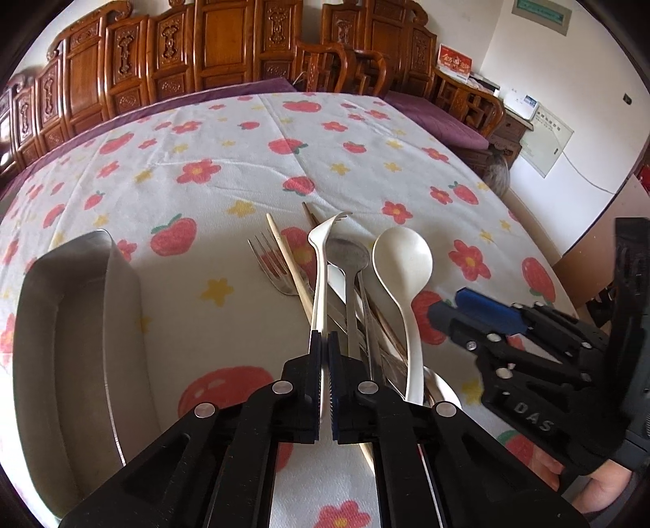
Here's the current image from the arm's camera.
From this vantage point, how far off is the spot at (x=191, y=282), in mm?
Looking through the camera, the spot at (x=191, y=282) is about 179mm away.
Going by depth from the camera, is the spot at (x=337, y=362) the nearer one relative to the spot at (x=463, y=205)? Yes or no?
yes
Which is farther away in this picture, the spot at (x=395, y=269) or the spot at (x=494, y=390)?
Between the spot at (x=395, y=269) and the spot at (x=494, y=390), the more distant from the lens is the spot at (x=395, y=269).
